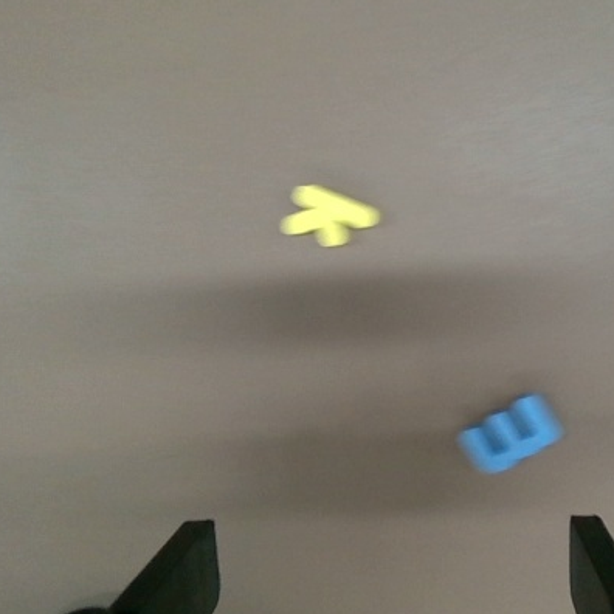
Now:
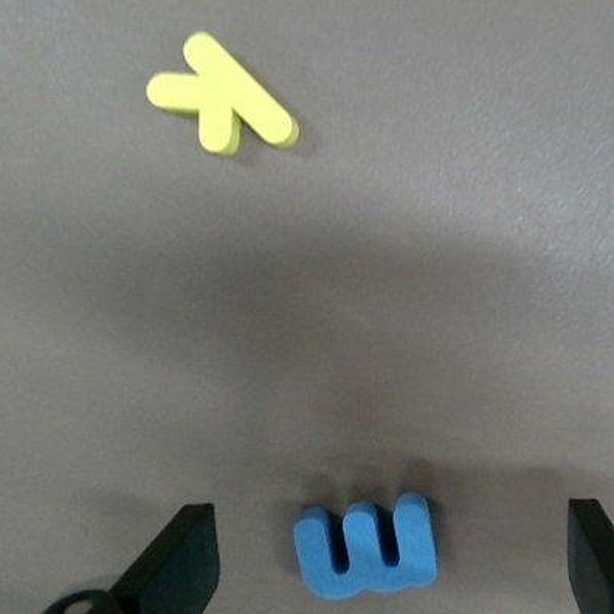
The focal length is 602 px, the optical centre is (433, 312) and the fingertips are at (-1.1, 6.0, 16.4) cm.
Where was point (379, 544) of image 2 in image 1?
[516, 429]
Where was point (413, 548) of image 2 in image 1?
[538, 422]
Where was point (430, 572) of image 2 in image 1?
[558, 431]
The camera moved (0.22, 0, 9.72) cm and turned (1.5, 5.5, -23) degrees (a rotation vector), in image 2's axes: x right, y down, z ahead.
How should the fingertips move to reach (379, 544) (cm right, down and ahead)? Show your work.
Same point in image 1: (516, 429)
Lens distortion: small
Without the rotation = (516, 429) rotated by (-1.5, -5.5, 23) degrees = (404, 456)
Disparity in y = 456 - 544 = -88 px
Pixels from centre = 456 - 312 = 144 px
Depth = (focal length × move down - pixels from centre × move ahead) / disparity = (602 × 0 - 144 × 9.72) / (-88) = (0 - 1399.68) / (-88) = -1399.68 / (-88) = 15.9 cm
Right of the camera = (x - centre x) × depth / focal length = (379 - 433) × 15.9 / 602 = -1.4 cm
Down from the camera = (y - centre y) × depth / focal length = (544 - 312) × 15.9 / 602 = 6.1 cm
From the fingertips = (right, down, depth) - fingertips = (-1.4, 6.1, 15.9) - (-1.1, 6.0, 16.4) = (-0.3, 0.1, -0.5) cm
Would the fingertips close on that exact spot? yes
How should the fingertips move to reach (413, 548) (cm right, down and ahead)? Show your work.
Same point in image 1: (538, 422)
Lens distortion: small
Without the rotation = (538, 422) rotated by (-1.5, -5.5, 23) degrees = (427, 458)
Disparity in y = 458 - 548 = -90 px
Pixels from centre = 458 - 312 = 146 px
Depth = (focal length × move down - pixels from centre × move ahead) / disparity = (602 × 0 - 146 × 9.72) / (-90) = (0 - 1419.12) / (-90) = -1419.12 / (-90) = 15.8 cm
Right of the camera = (x - centre x) × depth / focal length = (413 - 433) × 15.8 / 602 = -0.5 cm
Down from the camera = (y - centre y) × depth / focal length = (548 - 312) × 15.8 / 602 = 6.2 cm
From the fingertips = (right, down, depth) - fingertips = (-0.5, 6.2, 15.8) - (-1.1, 6.0, 16.4) = (0.6, 0.2, -0.6) cm
Would the fingertips close on that exact spot? yes
